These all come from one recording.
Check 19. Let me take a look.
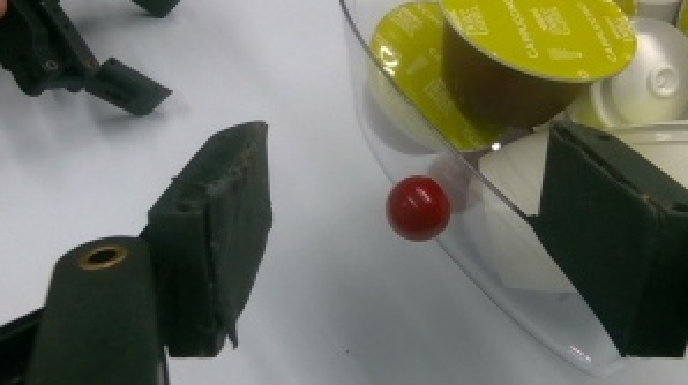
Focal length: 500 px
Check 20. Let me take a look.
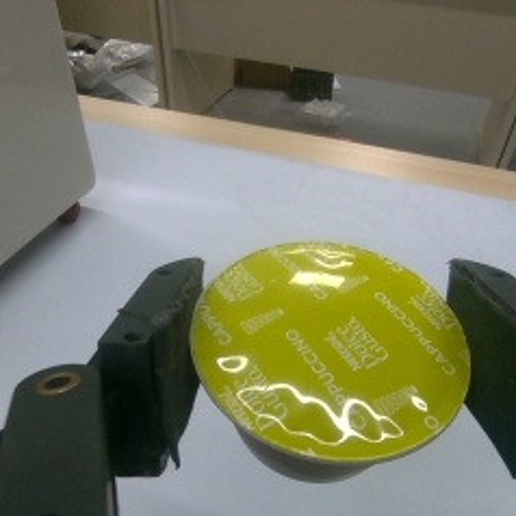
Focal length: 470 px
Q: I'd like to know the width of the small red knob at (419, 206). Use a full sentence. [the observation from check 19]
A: From the image, the width of the small red knob at (419, 206) is estimated at 17mm.
